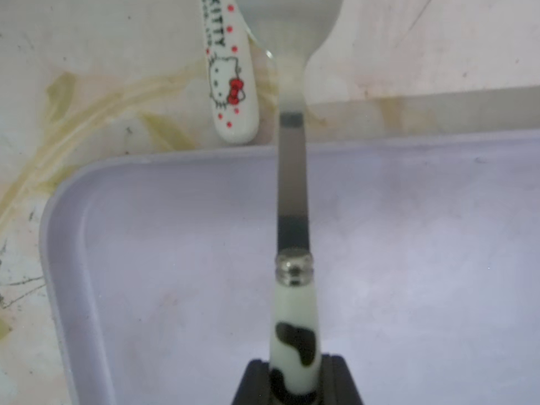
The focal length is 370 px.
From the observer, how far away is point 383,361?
0.149 meters

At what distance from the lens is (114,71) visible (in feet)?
0.443

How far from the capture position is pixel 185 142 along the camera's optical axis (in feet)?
0.455

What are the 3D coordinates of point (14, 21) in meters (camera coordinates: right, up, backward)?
(-0.091, 0.061, -0.135)

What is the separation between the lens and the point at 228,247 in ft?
0.474

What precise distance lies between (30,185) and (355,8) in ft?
0.450

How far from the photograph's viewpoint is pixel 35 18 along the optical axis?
133 mm

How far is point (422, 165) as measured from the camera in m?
0.125

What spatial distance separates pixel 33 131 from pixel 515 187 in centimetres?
17.6

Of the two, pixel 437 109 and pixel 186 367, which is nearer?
pixel 437 109

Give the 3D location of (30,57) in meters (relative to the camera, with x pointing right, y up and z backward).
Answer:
(-0.086, 0.050, -0.138)

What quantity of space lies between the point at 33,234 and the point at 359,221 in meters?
0.130

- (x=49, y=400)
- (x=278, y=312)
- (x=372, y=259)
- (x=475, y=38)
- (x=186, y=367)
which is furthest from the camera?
(x=49, y=400)

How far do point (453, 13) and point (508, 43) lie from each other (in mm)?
20

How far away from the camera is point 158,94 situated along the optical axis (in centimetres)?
13.5

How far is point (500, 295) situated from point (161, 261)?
12.8 centimetres

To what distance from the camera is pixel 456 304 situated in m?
0.138

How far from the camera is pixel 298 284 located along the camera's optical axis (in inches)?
3.66

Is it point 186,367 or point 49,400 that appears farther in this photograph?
point 49,400

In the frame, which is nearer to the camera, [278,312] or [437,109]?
[278,312]

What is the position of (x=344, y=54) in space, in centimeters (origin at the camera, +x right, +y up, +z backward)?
(2.6, 4.7, -12.2)

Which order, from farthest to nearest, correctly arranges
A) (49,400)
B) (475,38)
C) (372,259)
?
(49,400) > (372,259) > (475,38)
